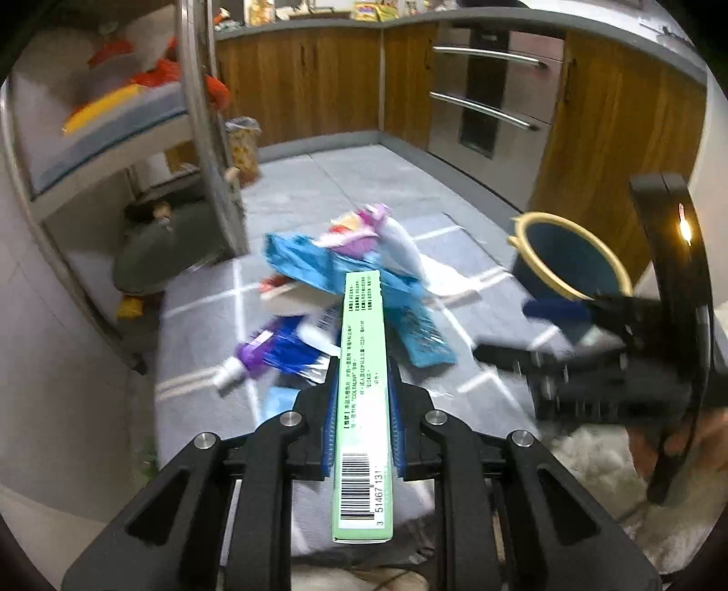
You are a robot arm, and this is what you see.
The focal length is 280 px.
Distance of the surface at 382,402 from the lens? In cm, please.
9.5cm.
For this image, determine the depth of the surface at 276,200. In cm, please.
103.8cm.
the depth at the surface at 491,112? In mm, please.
679mm.
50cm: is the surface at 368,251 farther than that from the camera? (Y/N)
N.
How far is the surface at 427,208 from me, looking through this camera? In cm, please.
98.4cm.
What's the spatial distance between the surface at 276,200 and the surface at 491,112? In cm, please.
85.9cm.
